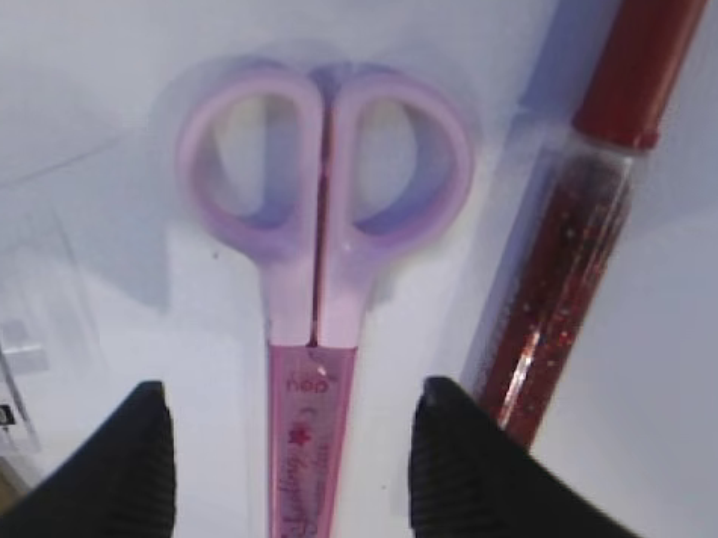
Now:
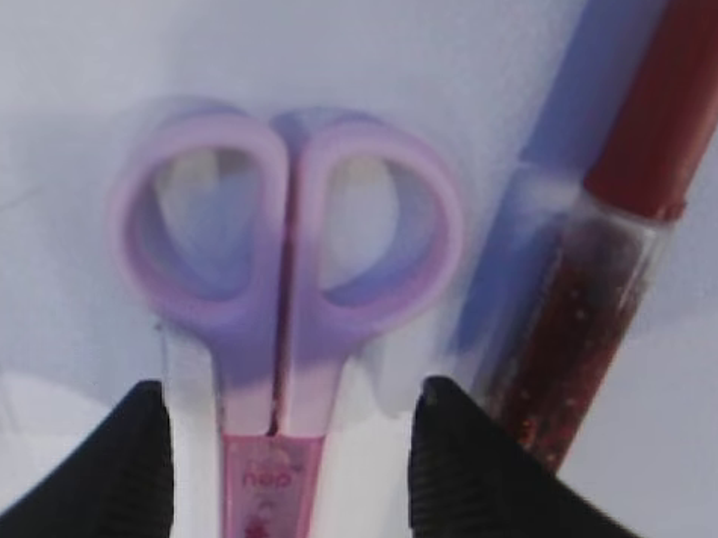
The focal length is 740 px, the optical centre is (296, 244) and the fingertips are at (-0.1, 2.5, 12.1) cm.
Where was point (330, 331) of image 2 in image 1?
[360, 256]
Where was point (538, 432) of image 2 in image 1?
[538, 341]
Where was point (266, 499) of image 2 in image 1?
[307, 404]
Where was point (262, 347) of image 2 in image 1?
[303, 270]
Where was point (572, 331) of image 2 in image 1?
[564, 248]
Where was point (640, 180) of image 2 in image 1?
[618, 117]
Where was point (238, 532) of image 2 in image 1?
[283, 434]
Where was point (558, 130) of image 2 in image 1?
[550, 79]
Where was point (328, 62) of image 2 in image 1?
[357, 21]
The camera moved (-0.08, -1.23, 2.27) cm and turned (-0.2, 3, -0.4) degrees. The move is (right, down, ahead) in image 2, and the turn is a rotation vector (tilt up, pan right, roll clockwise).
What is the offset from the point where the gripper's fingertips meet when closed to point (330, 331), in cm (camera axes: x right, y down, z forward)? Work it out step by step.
Match in image 1: (360, 256)
Lens distortion: small
Without the rotation = (360, 256) rotated by (0.2, -3, 0.4) degrees = (321, 254)
Shift in y = 254 - 331 = -77 px
Pixels from centre = 254 - 244 = 10 px
Depth = (focal length * move down - pixels from centre * move ahead) / shift = (740 * (-1.23) - 10 * 2.27) / (-77) = (-910.2 - 22.7) / (-77) = -932.9 / (-77) = 12.1 cm
Right of the camera = (x - centre x) * depth / focal length = (330 - 296) * 12.1 / 740 = 0.6 cm
Down from the camera = (y - centre y) * depth / focal length = (331 - 244) * 12.1 / 740 = 1.4 cm
From the fingertips = (right, down, depth) - fingertips = (0.6, 1.4, 12.1) - (-0.1, 2.5, 12.1) = (0.7, -1.1, 0.0) cm
Between the fingers? maybe
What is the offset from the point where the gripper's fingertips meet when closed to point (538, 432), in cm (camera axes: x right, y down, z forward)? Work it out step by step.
Match in image 1: (538, 341)
Lens distortion: small
Without the rotation = (538, 341) rotated by (0.2, -3, 0.4) degrees = (495, 338)
Shift in y = 338 - 432 = -94 px
Pixels from centre = 338 - 244 = 94 px
Depth = (focal length * move down - pixels from centre * move ahead) / shift = (740 * (-1.23) - 94 * 2.27) / (-94) = (-910.2 - 213.38) / (-94) = -1123.58 / (-94) = 12.0 cm
Right of the camera = (x - centre x) * depth / focal length = (538 - 296) * 12.0 / 740 = 3.9 cm
Down from the camera = (y - centre y) * depth / focal length = (432 - 244) * 12.0 / 740 = 3.0 cm
From the fingertips = (right, down, depth) - fingertips = (3.9, 3.0, 12.0) - (-0.1, 2.5, 12.1) = (4.0, 0.5, -0.1) cm
Between the fingers? maybe
